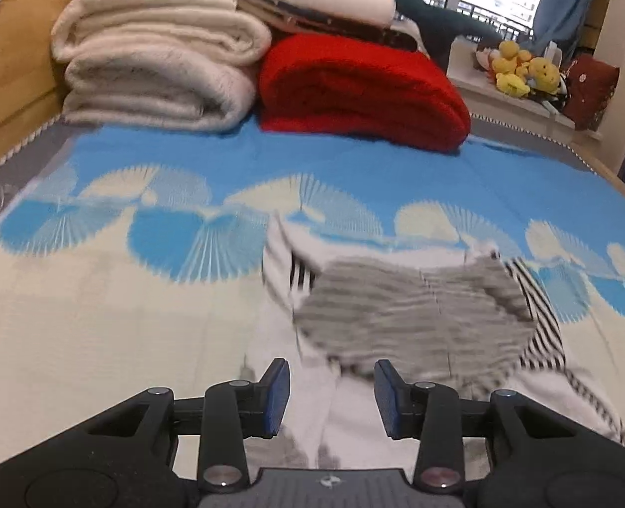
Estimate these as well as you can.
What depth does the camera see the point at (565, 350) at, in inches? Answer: 18.0 in
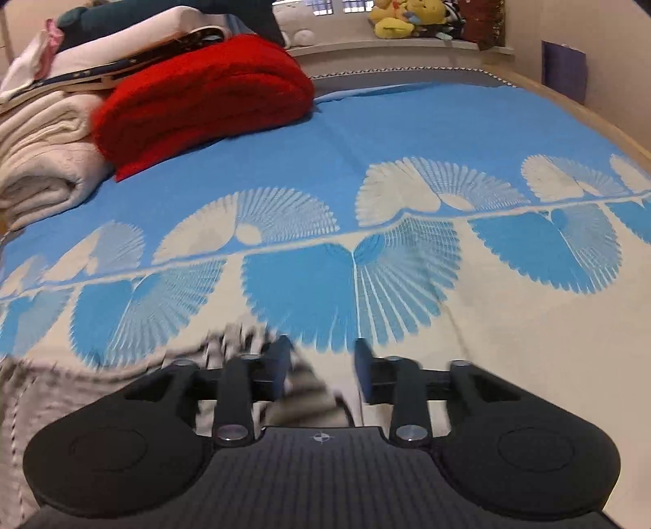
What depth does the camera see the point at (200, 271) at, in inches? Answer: 15.0 in
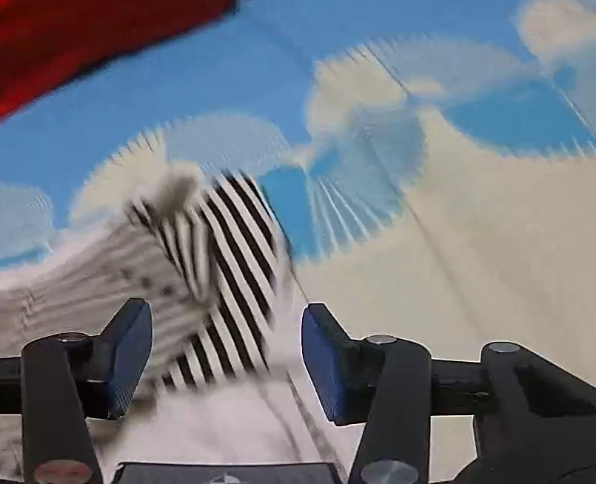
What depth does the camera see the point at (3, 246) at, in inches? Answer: 25.3 in
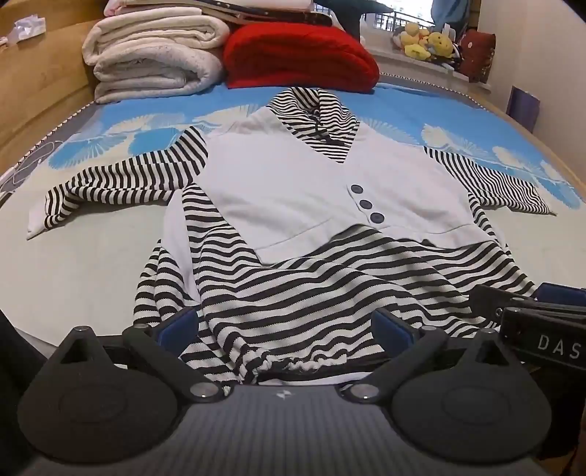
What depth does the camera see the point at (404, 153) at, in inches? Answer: 21.5 in
